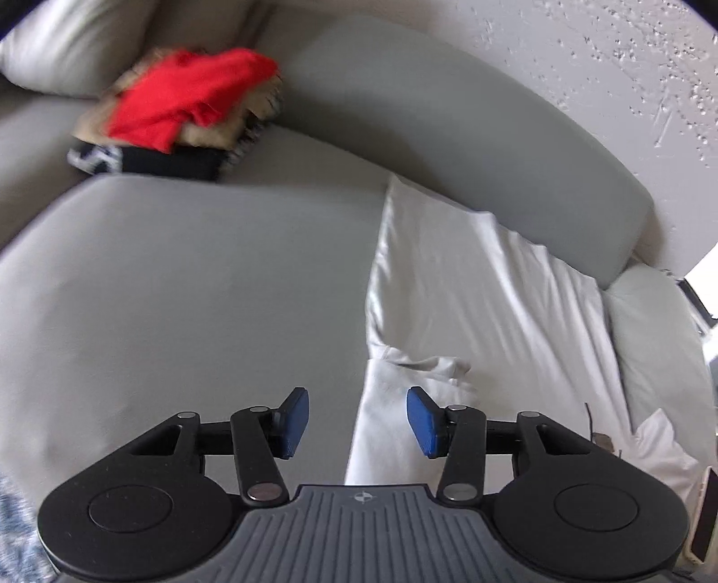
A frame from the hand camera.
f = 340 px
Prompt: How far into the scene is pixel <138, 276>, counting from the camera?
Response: 22.1 cm

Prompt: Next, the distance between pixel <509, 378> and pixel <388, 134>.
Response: 42.0 cm

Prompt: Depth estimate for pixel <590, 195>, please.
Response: 48.7 cm

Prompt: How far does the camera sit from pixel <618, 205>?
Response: 48.2 cm

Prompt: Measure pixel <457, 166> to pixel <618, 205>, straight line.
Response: 33.1 cm

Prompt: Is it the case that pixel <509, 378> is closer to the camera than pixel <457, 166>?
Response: yes

